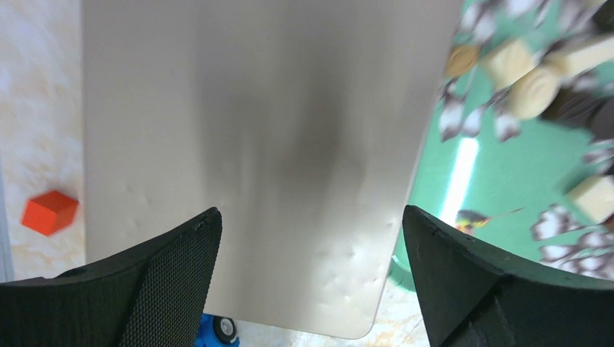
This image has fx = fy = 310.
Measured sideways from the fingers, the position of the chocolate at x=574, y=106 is 18 cm to the right.
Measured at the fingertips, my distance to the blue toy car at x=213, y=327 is 19 cm.
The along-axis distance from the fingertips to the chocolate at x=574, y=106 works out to 9 cm.
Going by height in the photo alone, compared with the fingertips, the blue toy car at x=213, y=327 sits lower.
